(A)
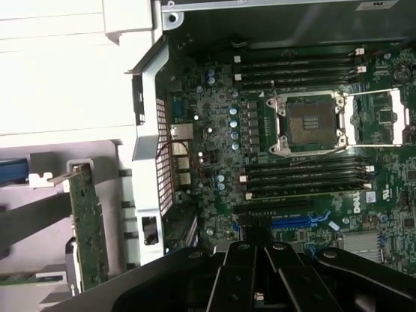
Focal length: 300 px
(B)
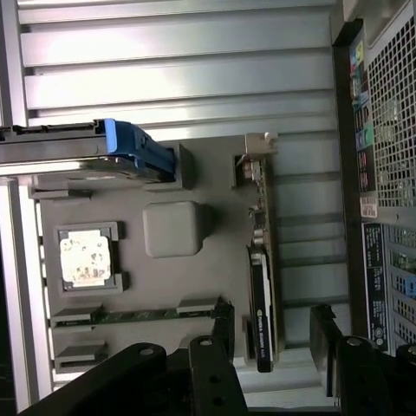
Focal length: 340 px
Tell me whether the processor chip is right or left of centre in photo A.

right

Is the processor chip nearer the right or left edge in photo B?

left

